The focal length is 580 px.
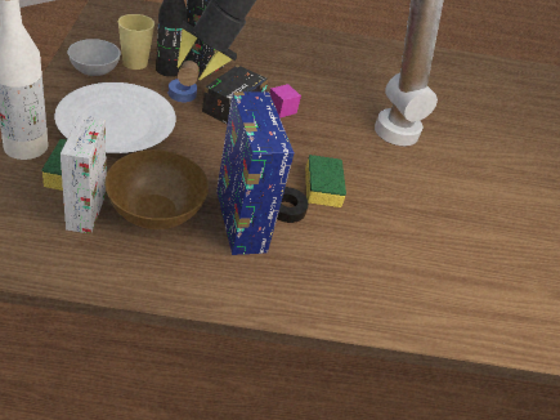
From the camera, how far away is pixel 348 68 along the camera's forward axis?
1.40 meters

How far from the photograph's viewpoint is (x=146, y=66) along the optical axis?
4.090 feet

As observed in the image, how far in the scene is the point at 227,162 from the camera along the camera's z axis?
0.92m

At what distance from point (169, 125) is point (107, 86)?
17.2 centimetres

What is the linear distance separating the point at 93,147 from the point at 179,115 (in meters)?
0.37

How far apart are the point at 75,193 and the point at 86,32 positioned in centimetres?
64.0

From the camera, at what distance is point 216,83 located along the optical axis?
113.9 cm

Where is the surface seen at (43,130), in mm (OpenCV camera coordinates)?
(-410, -137, 961)

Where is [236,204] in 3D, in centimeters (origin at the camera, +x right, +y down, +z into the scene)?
(-6.8, -1.0, 87.1)

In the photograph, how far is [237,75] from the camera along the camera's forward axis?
3.850 feet

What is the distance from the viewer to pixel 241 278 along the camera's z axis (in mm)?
882

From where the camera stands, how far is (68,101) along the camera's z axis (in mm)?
1079

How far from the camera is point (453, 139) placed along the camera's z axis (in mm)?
1261

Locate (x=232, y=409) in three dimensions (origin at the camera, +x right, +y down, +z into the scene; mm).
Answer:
(-143, 569, 1707)

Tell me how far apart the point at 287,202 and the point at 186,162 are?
0.19m

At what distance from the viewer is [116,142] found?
3.419 feet
